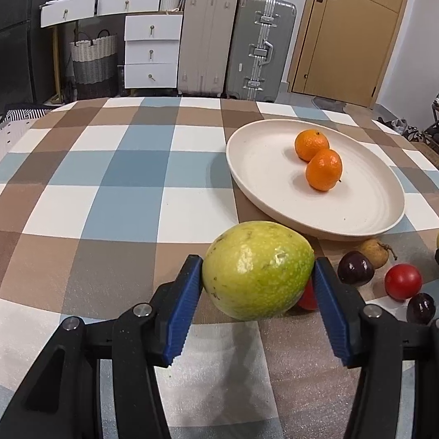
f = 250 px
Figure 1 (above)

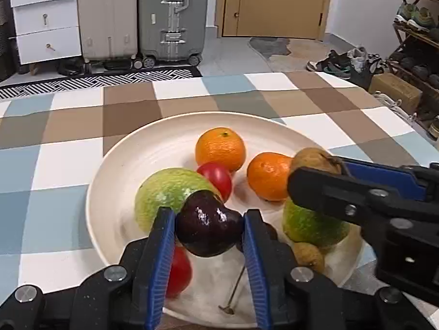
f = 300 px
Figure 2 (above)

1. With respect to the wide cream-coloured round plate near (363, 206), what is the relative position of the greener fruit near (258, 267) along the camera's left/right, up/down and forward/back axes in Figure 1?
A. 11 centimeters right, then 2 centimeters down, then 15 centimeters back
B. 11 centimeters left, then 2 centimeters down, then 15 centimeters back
B
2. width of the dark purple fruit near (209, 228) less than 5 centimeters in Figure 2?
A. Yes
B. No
A
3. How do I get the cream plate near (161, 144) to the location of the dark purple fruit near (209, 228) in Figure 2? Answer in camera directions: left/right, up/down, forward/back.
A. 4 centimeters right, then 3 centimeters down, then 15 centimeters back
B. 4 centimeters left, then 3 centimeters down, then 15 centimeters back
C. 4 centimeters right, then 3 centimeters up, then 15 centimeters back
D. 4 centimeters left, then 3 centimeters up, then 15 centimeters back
A
